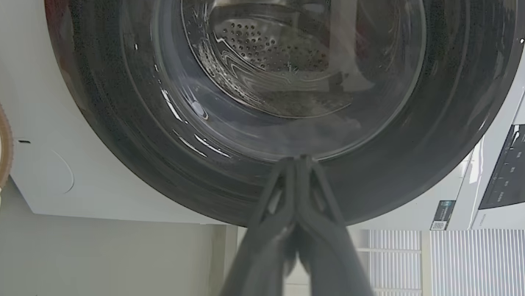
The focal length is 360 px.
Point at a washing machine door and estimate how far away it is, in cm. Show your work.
Position in the image: (114, 111)
Edges: (56, 58), (519, 58)
Apparent size = 519 - 56 = 463 px
Real size ≈ 49.0 cm
Depth = focal length × real size / apparent size = 360 × 49.0 / 463 = 38.1 cm
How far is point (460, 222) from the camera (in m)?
0.58
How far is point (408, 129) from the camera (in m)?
0.44
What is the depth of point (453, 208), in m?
0.56
